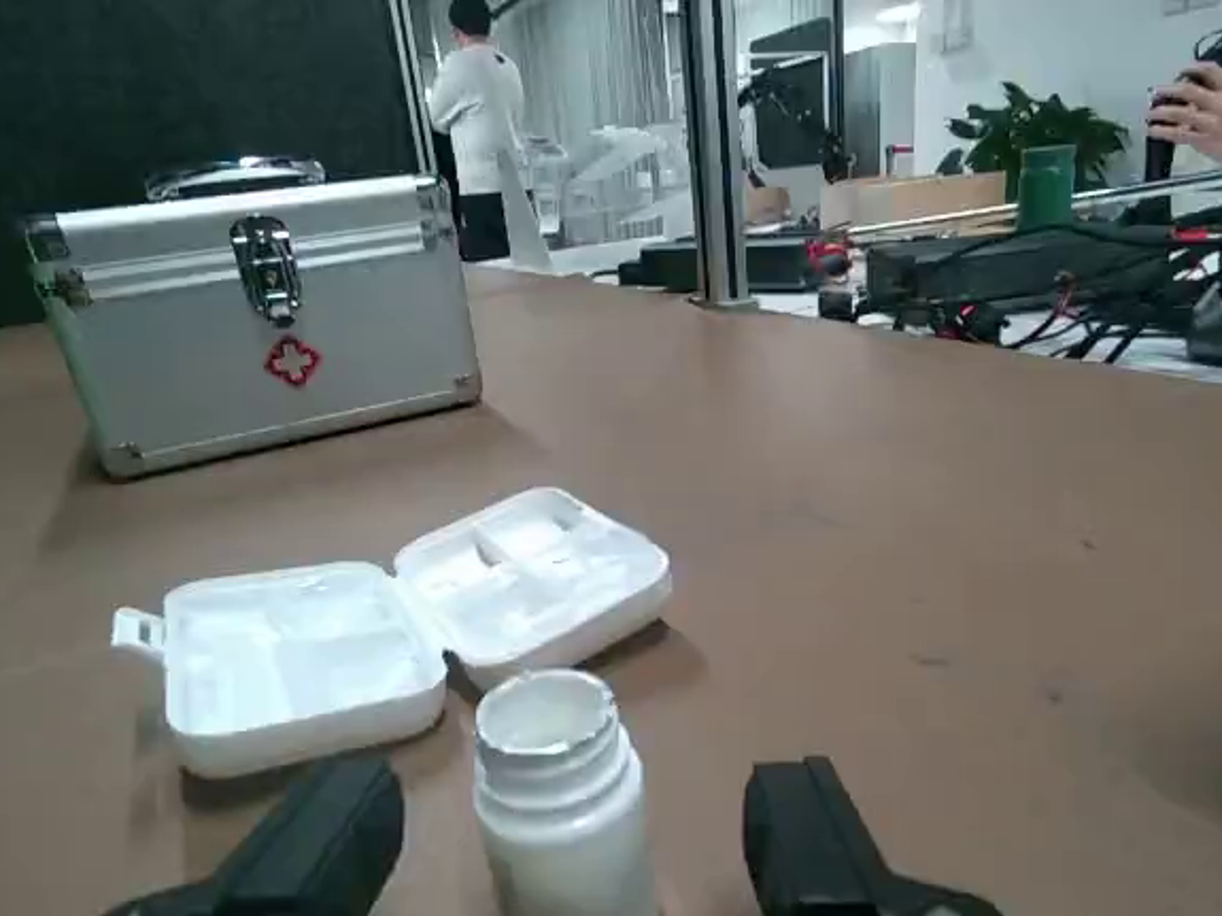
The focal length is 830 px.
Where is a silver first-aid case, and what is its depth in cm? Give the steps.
Pixel: (226, 324)
Edges: (63, 351), (462, 275)
Apparent size = √((462 - 63)² + (351 - 275)²) = 406 px
Actual size ≈ 24.3 cm
Depth = focal length · actual size / apparent size = 830 · 24.3 / 406 = 49.7 cm
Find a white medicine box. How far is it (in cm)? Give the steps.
Pixel: (296, 664)
Edges: (167, 696), (667, 559)
Apparent size = √((667 - 167)² + (696 - 559)²) = 518 px
Actual size ≈ 15.1 cm
Depth = focal length · actual size / apparent size = 830 · 15.1 / 518 = 24.2 cm
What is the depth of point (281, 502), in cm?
44.9
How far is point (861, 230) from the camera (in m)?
1.272
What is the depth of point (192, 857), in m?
0.204
